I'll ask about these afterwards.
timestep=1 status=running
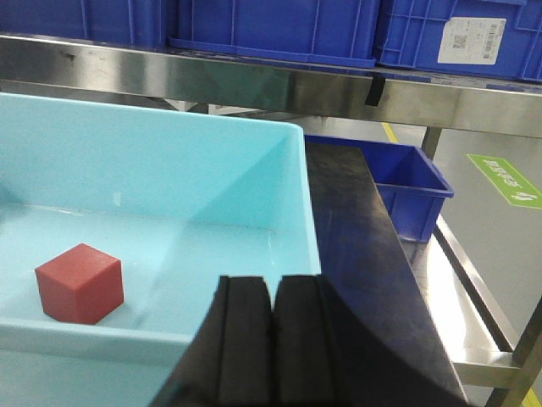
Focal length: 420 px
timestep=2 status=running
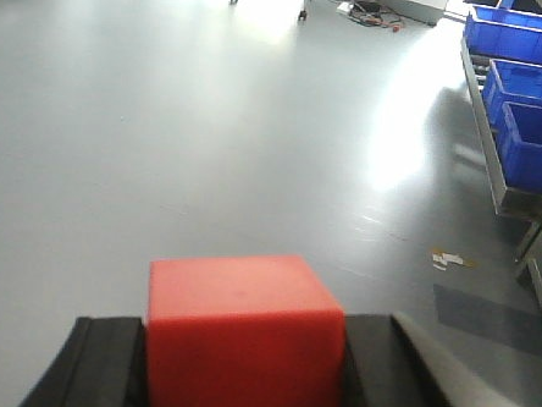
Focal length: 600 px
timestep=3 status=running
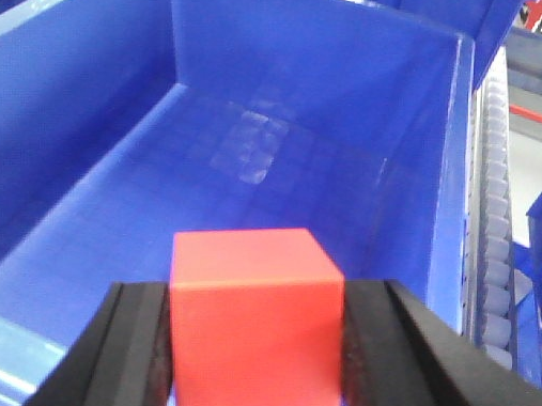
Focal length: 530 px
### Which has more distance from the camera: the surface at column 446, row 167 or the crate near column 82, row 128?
The crate near column 82, row 128

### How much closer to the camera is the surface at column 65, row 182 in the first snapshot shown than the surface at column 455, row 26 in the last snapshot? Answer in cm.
25.9 cm

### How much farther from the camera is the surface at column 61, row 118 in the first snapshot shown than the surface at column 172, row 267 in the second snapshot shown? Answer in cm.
21.9 cm

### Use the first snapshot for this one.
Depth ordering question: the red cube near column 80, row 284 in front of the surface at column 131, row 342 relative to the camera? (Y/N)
N

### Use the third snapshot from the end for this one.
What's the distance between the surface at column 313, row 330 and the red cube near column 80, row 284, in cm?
19.3 cm

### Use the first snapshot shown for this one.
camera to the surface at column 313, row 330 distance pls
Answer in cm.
8.7 cm

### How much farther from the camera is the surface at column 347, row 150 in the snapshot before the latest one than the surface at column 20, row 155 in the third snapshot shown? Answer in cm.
199.5 cm

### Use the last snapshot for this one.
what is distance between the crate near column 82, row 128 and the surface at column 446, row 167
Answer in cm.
34.7 cm

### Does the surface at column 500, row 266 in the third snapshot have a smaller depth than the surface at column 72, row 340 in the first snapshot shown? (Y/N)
N

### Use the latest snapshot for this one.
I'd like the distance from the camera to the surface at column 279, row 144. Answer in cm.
61.5 cm

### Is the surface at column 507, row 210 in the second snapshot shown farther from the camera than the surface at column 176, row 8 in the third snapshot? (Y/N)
Y

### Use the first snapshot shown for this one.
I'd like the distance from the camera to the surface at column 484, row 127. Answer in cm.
56.2 cm

